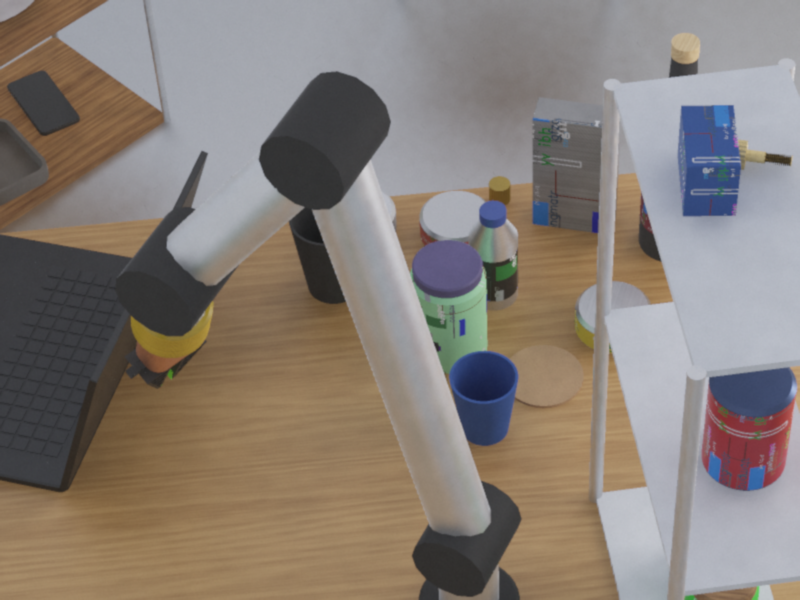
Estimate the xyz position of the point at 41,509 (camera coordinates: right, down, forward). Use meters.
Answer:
(-0.379, 0.221, 2.223)

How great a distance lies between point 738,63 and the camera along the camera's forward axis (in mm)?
3555

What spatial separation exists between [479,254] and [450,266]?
88mm

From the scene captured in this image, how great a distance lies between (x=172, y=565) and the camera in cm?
216.7

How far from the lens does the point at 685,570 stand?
1737 mm

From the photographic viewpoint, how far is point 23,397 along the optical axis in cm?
231.2

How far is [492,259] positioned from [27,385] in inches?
20.95

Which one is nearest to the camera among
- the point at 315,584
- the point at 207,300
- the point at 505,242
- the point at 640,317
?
the point at 207,300

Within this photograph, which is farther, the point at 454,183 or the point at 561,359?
the point at 454,183

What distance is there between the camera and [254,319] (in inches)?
94.19

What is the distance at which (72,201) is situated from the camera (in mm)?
3401

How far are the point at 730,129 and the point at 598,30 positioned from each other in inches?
78.91

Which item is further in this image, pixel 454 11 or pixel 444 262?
pixel 454 11

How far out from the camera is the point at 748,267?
1628 millimetres

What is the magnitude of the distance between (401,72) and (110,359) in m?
1.556

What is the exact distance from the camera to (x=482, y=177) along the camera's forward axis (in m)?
3.396

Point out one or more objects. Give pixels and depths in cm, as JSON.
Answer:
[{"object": "jar", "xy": [452, 298], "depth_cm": 223.4}, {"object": "coaster", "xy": [547, 376], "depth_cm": 231.1}]

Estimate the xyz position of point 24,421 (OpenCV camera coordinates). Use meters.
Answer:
(-0.409, 0.132, 2.289)
